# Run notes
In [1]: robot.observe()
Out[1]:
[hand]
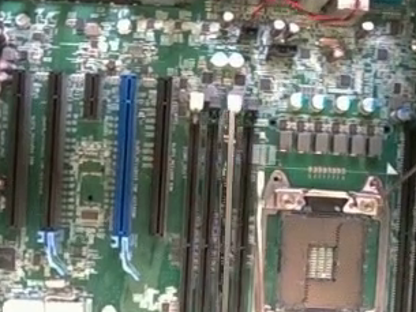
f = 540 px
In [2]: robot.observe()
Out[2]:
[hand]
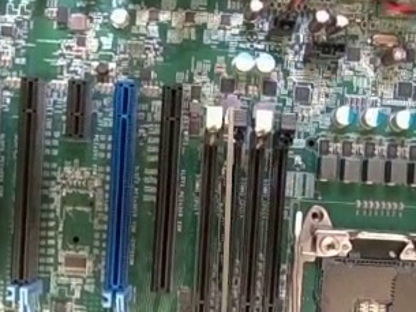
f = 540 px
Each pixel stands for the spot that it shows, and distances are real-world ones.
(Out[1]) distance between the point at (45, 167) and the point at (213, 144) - 9 cm.
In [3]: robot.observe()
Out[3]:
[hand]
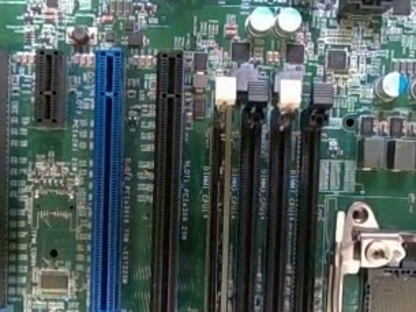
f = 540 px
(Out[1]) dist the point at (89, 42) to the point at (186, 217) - 11 cm.
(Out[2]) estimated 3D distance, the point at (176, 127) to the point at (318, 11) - 8 cm.
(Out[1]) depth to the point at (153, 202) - 30 cm.
